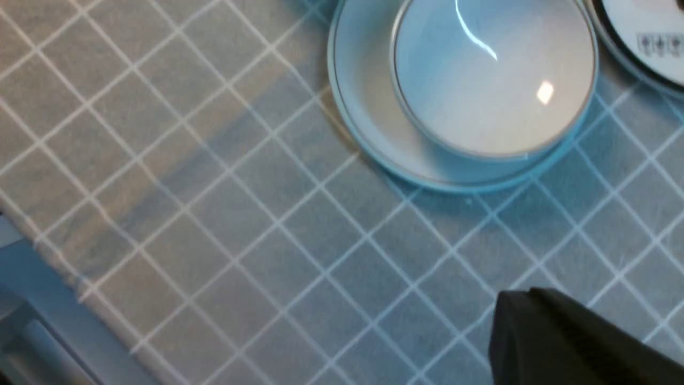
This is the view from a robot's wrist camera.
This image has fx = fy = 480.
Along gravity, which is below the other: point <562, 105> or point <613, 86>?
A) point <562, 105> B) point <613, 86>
B)
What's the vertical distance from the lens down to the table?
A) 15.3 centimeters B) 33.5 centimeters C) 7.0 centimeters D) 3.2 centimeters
B)
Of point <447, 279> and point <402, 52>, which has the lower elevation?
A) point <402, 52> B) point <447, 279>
B)
